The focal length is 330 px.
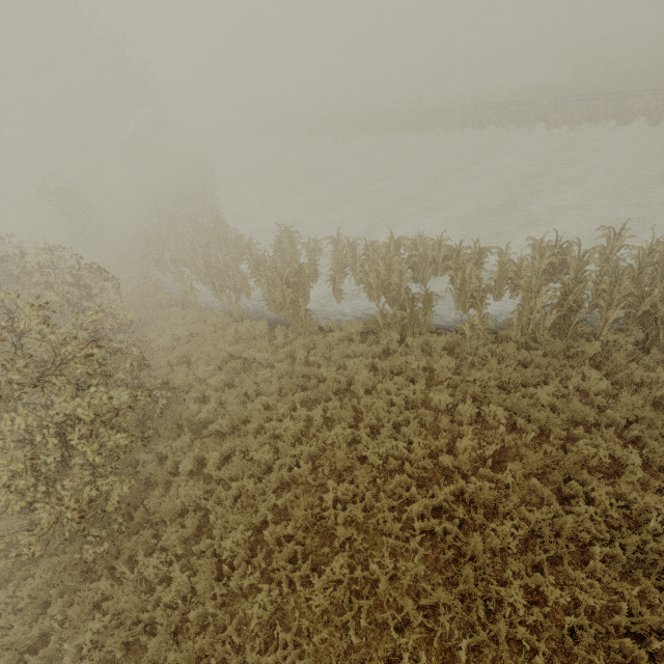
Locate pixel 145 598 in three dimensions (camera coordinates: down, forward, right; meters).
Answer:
(4.80, 5.99, -3.36)

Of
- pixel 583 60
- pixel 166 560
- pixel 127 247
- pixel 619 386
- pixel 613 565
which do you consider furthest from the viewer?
pixel 583 60

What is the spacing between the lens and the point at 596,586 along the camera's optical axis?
17.1 feet

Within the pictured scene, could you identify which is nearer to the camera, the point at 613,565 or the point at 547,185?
the point at 613,565

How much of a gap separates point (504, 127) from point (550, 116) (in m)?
3.41

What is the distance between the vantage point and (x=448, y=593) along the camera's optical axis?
539cm

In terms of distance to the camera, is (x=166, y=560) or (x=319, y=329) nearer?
(x=166, y=560)

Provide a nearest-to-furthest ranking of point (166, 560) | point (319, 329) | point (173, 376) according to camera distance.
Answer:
point (166, 560), point (173, 376), point (319, 329)

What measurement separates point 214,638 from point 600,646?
602 cm

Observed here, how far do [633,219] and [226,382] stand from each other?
18.0 m

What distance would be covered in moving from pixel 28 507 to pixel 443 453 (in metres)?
8.32

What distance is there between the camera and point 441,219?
1769 centimetres

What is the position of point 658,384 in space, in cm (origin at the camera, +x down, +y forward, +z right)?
(118, 748, 736)

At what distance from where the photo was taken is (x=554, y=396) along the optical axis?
26.2 feet

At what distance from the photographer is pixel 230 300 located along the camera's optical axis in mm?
12750

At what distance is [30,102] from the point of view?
2698 centimetres

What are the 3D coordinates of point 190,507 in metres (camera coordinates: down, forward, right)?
(3.81, 7.20, -3.07)

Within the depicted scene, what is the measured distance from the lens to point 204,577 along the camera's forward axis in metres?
5.99

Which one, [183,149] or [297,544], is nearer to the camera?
[297,544]
